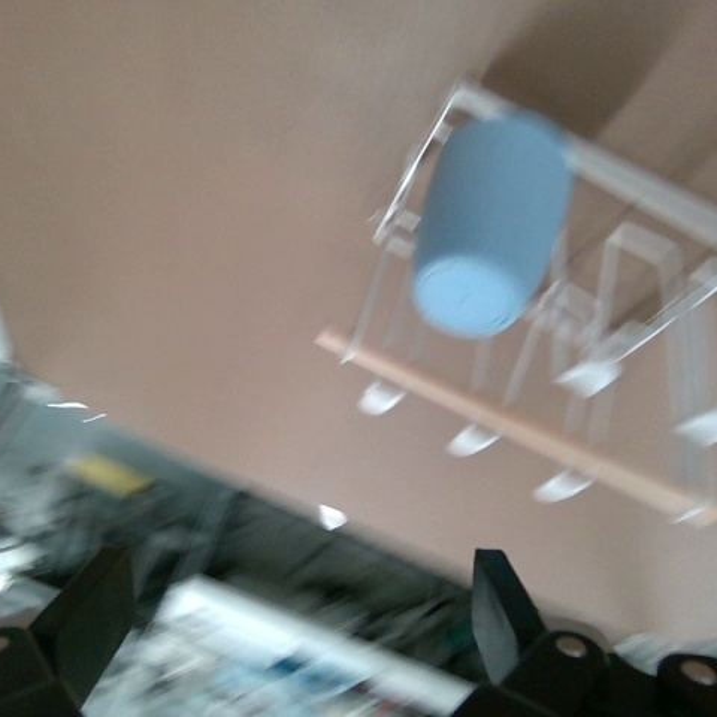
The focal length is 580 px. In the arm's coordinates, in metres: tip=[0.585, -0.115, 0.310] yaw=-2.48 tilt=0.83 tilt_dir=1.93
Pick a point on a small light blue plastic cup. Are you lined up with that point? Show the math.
Small light blue plastic cup: pixel (490, 229)
Spot straight below the gripper: (440, 193)
Gap right in the picture ≈ 0.027 m
Gap up in the picture ≈ 0.003 m
Picture right, in the arm's axes = (cos(yaw), sin(yaw)) = (cos(-2.48), sin(-2.48)) = (-0.789, -0.614)
Picture up, in the arm's axes = (-sin(yaw), cos(yaw)) = (0.614, -0.789)
Move = gap right × picture right + gap up × picture up = 0.027 × (-0.789, -0.614) + 0.003 × (0.614, -0.789) = (-0.019, -0.019) m
Target = tip + move = (0.585, -0.115) + (-0.019, -0.019) = (0.566, -0.134) m
Distance to move = √((-0.019)² + (-0.019)²) = 0.027 m
Lined up (within 0.02 m)? 0.027 ≥ 0.02, so no
